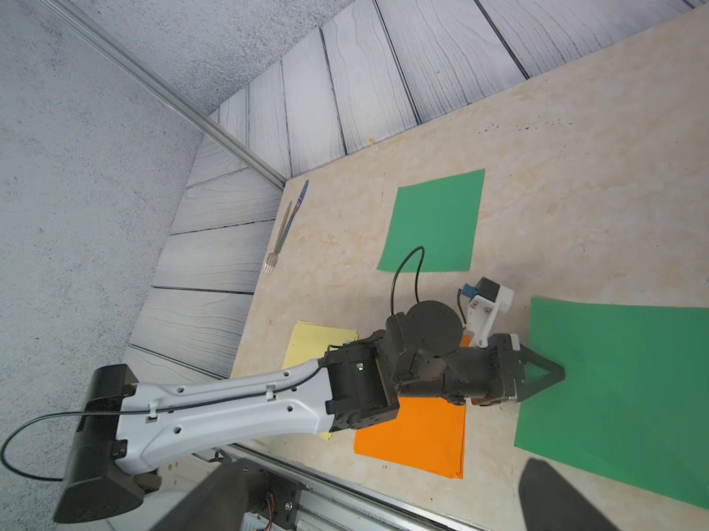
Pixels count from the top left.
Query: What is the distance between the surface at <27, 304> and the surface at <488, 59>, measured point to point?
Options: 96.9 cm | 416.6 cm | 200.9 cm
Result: 96.9 cm
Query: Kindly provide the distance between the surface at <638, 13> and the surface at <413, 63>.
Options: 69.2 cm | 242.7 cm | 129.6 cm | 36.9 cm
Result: 36.9 cm
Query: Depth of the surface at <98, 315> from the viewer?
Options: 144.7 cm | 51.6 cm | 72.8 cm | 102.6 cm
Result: 72.8 cm
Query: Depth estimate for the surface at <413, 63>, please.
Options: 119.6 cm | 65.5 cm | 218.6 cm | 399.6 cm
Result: 65.5 cm
